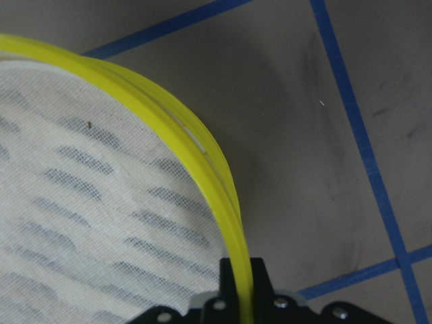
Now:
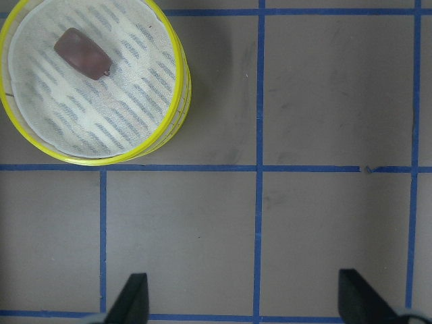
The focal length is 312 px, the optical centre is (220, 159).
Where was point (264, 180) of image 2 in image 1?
[419, 277]
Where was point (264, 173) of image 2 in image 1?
[413, 264]
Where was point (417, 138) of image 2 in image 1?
out of view
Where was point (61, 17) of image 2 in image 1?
out of view
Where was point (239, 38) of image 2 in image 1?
[281, 38]
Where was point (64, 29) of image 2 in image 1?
out of view
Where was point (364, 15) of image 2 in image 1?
out of view
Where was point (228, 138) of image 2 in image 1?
[327, 228]
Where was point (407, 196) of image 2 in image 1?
out of view
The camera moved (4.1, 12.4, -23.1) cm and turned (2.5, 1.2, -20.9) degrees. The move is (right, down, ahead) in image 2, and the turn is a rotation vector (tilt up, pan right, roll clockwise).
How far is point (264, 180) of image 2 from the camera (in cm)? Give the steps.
Same point in image 1: (419, 277)
Lens distortion: small
Corrected for the turn = (419, 277) rotated by (-2.5, -1.2, 20.9) degrees = (356, 354)
Shift in y = 354 - 180 = 174 px
Pixels from centre = 354 - 159 = 195 px
Depth = (focal length * move down - pixels from centre * move ahead) / shift = (312 * 12.4 - 195 * (-23.1)) / 174 = (3868.8 - (-4504.5)) / 174 = 8373.3 / 174 = 48.1 cm
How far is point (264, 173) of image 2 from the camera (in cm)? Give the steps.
Same point in image 1: (413, 264)
Lens distortion: small
Corrected for the turn = (413, 264) rotated by (-2.5, -1.2, 20.9) degrees = (355, 340)
Shift in y = 340 - 173 = 167 px
Pixels from centre = 340 - 159 = 181 px
Depth = (focal length * move down - pixels from centre * move ahead) / shift = (312 * 12.4 - 181 * (-23.1)) / 167 = (3868.8 - (-4181.1)) / 167 = 8049.9 / 167 = 48.2 cm
